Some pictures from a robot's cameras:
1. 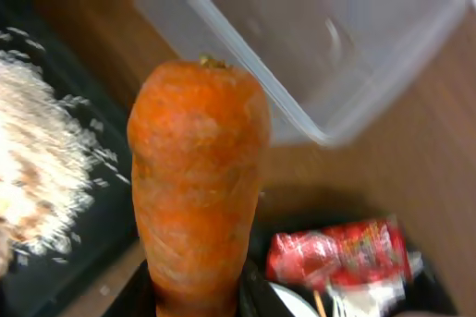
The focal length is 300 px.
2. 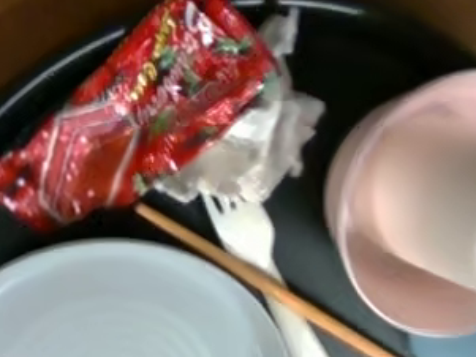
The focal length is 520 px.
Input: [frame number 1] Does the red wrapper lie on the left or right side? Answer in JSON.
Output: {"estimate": "right"}
